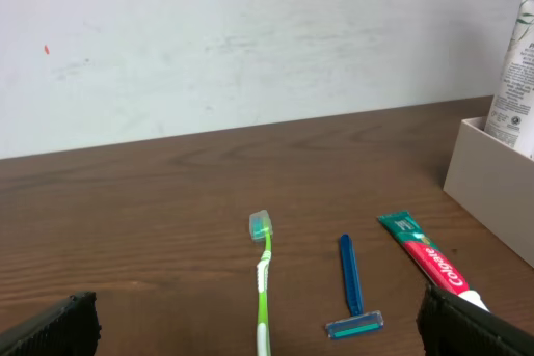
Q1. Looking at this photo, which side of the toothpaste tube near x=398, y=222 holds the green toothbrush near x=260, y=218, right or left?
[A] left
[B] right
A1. A

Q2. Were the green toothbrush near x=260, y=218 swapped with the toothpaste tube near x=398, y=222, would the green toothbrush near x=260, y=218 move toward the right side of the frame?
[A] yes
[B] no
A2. A

